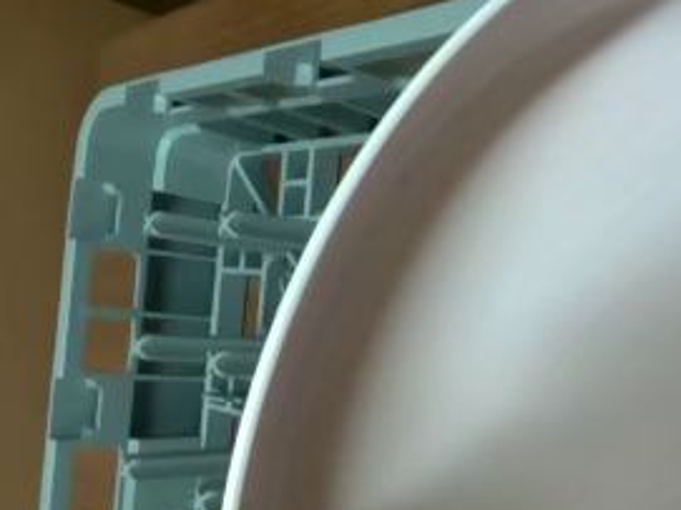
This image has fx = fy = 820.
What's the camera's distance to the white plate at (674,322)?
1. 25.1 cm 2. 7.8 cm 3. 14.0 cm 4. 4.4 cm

3. 14.0 cm

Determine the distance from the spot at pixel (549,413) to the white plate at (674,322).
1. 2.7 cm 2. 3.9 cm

1. 2.7 cm

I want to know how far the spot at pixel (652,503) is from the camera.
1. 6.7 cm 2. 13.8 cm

2. 13.8 cm

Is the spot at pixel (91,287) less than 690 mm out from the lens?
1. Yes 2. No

1. Yes

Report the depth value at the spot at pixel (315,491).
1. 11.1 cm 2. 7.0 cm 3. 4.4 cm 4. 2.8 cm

1. 11.1 cm

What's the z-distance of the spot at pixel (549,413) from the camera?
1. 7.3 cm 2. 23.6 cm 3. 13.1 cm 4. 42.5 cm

3. 13.1 cm

